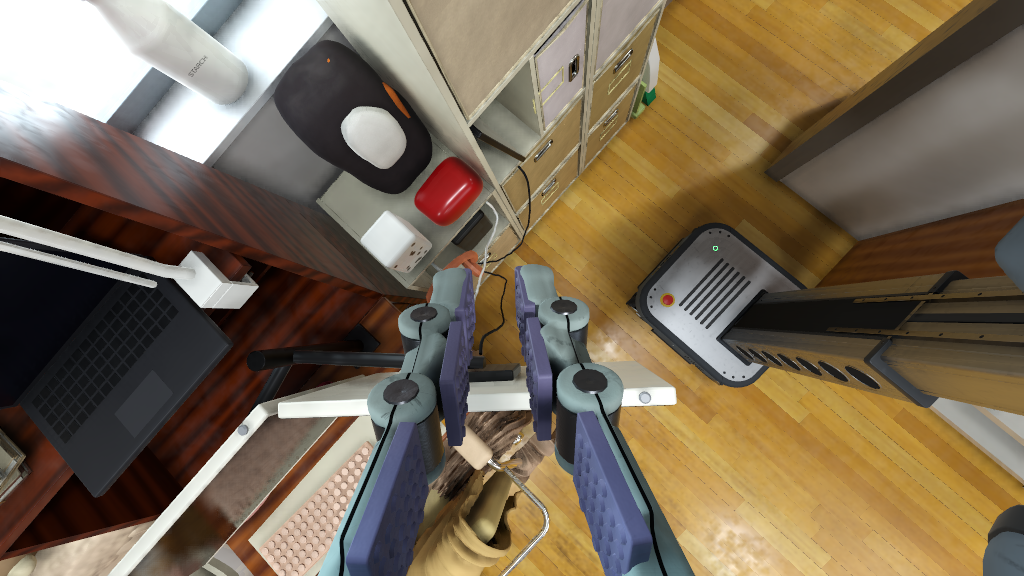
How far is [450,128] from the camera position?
0.81 meters

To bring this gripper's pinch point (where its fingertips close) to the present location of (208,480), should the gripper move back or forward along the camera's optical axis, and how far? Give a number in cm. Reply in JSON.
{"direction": "forward", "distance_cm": 43.2}

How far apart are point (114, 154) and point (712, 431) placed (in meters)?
1.80

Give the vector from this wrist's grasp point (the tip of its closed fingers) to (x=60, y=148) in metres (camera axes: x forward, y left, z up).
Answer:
(0.351, 0.518, 0.173)

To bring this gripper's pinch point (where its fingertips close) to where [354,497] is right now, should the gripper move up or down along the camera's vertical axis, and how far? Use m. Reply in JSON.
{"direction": "down", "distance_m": 0.029}

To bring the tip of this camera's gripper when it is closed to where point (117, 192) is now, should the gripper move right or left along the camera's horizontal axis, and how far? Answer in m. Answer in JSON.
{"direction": "left", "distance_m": 0.464}

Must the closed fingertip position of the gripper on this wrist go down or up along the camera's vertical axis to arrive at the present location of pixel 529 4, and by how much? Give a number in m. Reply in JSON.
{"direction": "up", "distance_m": 0.433}

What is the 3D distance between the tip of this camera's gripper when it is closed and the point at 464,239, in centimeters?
113.4

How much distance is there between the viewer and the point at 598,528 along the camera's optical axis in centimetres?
8.0

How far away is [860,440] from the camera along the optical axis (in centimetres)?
152.5

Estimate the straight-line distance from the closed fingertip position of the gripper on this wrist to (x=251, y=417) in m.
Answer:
0.57

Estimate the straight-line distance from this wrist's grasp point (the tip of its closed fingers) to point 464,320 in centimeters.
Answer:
1.5

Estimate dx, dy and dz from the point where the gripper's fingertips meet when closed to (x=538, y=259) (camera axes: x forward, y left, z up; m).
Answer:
(1.582, -0.114, 0.127)

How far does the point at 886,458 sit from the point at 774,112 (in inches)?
52.58

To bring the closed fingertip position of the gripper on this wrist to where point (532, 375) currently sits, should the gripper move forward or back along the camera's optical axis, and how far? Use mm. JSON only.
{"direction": "back", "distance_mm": 34}

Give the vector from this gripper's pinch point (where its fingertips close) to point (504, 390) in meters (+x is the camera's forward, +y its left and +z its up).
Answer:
(0.408, 0.004, -0.122)

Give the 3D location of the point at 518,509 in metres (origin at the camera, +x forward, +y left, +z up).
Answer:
(1.668, -0.026, -0.875)

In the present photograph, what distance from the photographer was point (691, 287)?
139.9cm

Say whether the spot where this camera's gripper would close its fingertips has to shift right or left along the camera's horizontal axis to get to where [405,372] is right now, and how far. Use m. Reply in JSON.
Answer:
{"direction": "left", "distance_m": 0.022}

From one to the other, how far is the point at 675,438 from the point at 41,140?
177.6 cm
